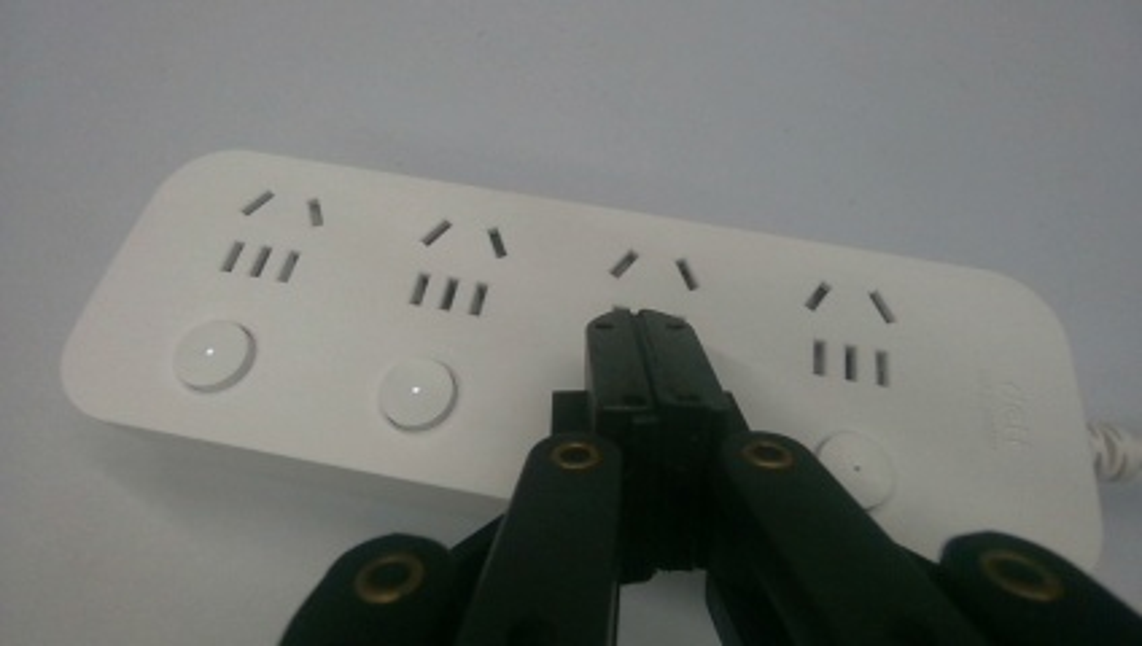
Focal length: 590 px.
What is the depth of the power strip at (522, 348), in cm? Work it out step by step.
Actual span ~ 20.0 cm
Endpoints: (103, 281), (1084, 438)
Span in the image = sqrt((1084 - 103)**2 + (438 - 281)**2) = 993 px
Distance from the camera = focal length * actual span / span in the image = 590 * 20.0 / 993 = 11.9 cm
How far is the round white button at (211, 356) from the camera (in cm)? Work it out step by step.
Actual span ~ 1.5 cm
Endpoints: (176, 356), (254, 356)
Span in the image = 254 - 176 = 78 px
Distance from the camera = focal length * actual span / span in the image = 590 * 1.5 / 78 = 11.3 cm
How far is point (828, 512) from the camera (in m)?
0.060
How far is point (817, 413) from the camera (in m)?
0.113
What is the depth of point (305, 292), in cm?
12.2
